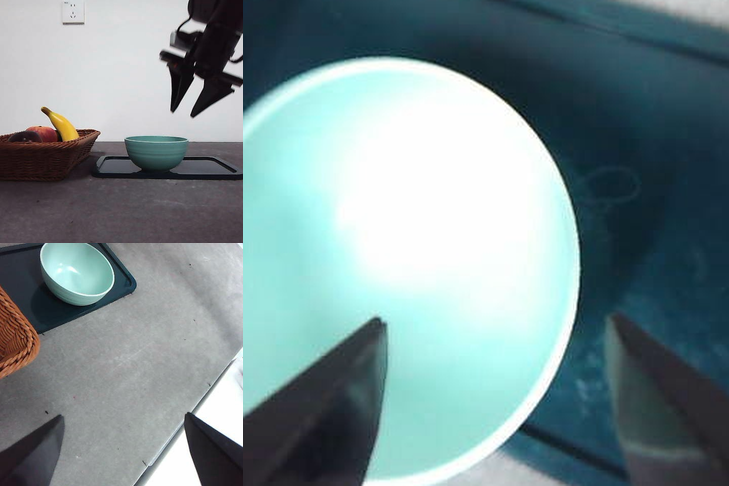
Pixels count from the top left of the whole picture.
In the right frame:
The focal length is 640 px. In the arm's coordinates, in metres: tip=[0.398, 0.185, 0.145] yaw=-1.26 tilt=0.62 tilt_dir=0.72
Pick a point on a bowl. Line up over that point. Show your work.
Bowl: at (375, 272)
Spot straight below the gripper: (548, 329)
Gap right in the picture ≈ -0.074 m
Gap up in the picture ≈ 0.018 m
Picture right, in the arm's axes = (cos(yaw), sin(yaw)) = (cos(-1.26), sin(-1.26)) = (0.306, -0.952)
Picture up, in the arm's axes = (-sin(yaw), cos(yaw)) = (0.952, 0.306)
Move = gap right × picture right + gap up × picture up = -0.074 × (0.306, -0.952) + 0.018 × (0.952, 0.306) = (-0.006, 0.076) m
Goal = tip + move = (0.398, 0.185) + (-0.006, 0.076) = (0.392, 0.261) m
Length of the move = √((-0.006)² + 0.076²) = 0.076 m
Already lined up (within 0.02 m)? 0.076 ≥ 0.02, so no
